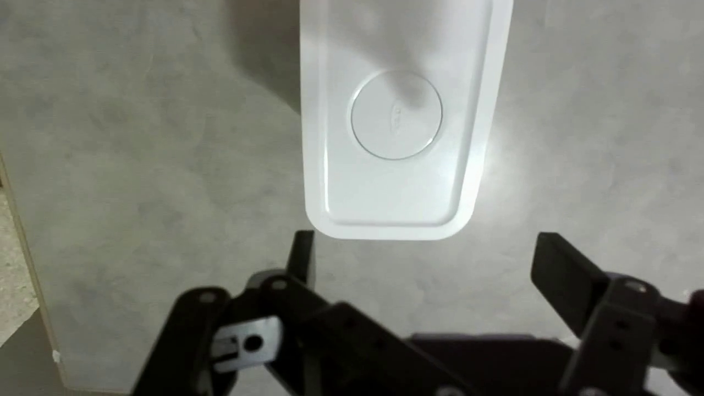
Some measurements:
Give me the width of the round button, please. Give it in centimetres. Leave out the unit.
5.0
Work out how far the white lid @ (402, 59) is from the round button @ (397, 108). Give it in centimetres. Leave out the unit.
2.5
